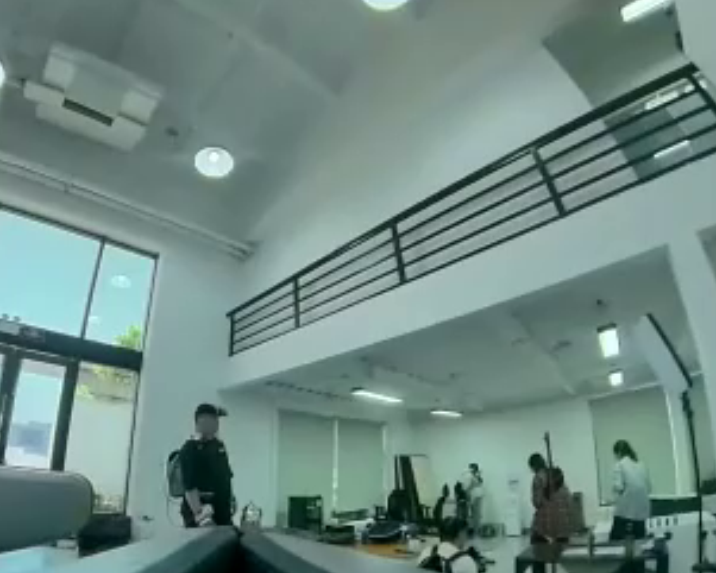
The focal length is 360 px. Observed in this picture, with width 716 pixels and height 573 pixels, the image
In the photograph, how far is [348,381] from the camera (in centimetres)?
478.5

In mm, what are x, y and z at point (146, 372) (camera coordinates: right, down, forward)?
(-2553, 1009, 3770)

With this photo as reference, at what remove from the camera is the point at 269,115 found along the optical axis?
4.574 m

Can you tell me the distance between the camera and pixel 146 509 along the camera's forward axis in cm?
310.0

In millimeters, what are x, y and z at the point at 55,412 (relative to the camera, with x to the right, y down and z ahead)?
(-3298, 1336, 2881)

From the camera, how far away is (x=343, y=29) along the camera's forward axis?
12.831 feet

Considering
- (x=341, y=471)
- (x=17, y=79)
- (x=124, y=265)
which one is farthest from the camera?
(x=341, y=471)

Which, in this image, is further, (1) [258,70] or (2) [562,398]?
(2) [562,398]

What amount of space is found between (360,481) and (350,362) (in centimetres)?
327.4

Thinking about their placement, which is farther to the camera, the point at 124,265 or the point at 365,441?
the point at 365,441

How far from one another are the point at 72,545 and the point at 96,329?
2609 mm

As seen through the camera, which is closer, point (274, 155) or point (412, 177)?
point (412, 177)

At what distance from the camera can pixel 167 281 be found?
444.2 centimetres

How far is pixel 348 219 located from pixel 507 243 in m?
1.903

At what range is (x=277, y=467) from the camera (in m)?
4.784

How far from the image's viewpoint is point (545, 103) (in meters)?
2.964

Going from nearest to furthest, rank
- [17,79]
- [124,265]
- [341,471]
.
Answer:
[17,79] → [124,265] → [341,471]

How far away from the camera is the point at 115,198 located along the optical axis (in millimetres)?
3888

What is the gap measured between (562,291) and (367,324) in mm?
1557

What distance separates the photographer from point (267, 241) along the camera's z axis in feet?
16.671

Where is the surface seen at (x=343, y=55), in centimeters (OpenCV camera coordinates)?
(-4.3, -280.5, 419.4)

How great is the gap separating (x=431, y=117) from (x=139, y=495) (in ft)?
17.226

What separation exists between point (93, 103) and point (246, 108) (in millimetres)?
2008
